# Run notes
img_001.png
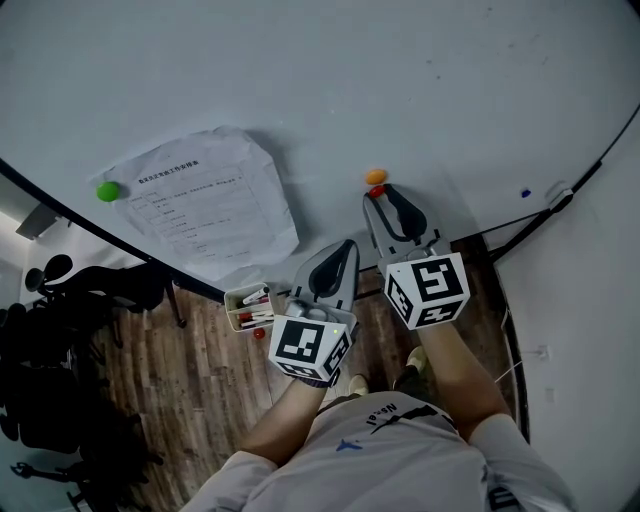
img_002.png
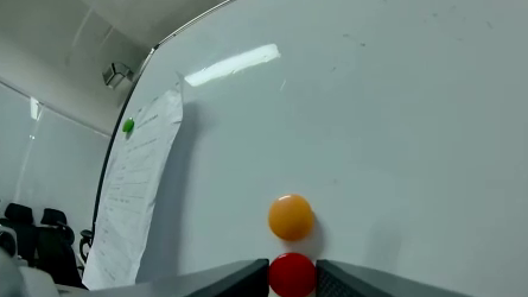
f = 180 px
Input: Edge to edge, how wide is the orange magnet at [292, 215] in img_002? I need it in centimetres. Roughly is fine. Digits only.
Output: 3
